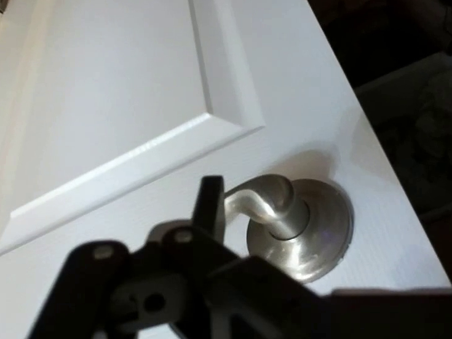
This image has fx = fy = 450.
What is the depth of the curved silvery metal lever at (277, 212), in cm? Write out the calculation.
Physical size ≈ 7.1 cm
Edges: (234, 188), (345, 250)
Size in the image = sqrt((345 - 234)^2 + (250 - 188)^2) = 127 px
Distance = focal length * physical size / size in the image = 450 * 7.1 / 127 = 25.2 cm
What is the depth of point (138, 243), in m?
0.330
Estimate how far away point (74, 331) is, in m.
0.083
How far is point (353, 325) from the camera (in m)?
0.077
